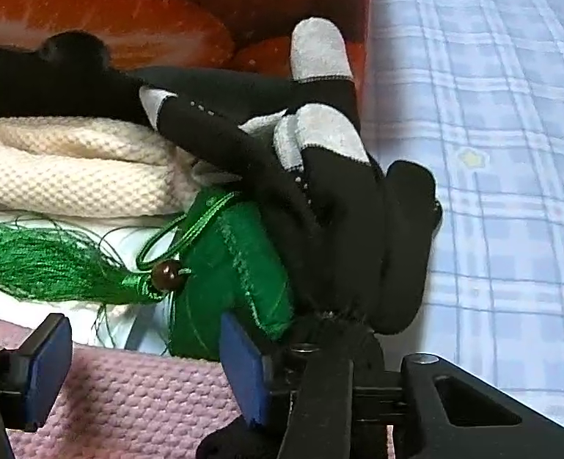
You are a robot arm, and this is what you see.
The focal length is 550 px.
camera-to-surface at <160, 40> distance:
232 mm
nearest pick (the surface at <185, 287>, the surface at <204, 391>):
The surface at <204, 391>
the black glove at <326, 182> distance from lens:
178 mm
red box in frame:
1
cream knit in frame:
1
